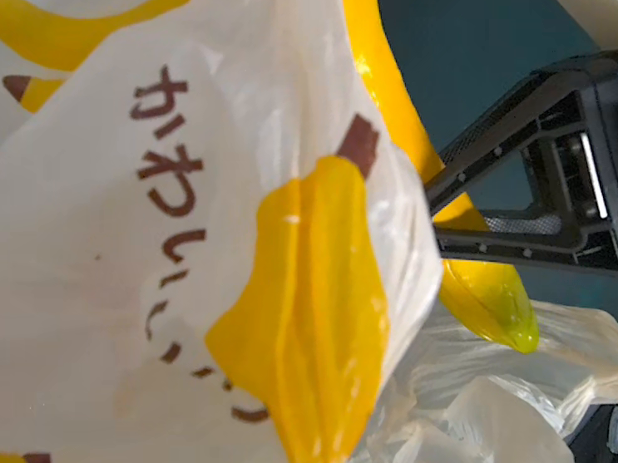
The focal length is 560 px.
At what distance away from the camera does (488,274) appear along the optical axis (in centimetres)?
23.5

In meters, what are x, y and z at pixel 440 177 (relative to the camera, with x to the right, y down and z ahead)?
(0.049, -0.019, 0.205)

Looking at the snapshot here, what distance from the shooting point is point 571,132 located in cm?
18.1

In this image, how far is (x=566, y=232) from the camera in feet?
0.633

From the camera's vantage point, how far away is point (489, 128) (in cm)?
19.8

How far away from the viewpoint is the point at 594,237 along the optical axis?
7.42 inches

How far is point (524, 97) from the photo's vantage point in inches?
7.68

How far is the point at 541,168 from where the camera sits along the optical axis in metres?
0.198

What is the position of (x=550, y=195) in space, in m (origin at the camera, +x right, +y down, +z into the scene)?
(0.087, -0.012, 0.199)

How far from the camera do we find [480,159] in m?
0.201

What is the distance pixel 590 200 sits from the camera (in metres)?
0.184
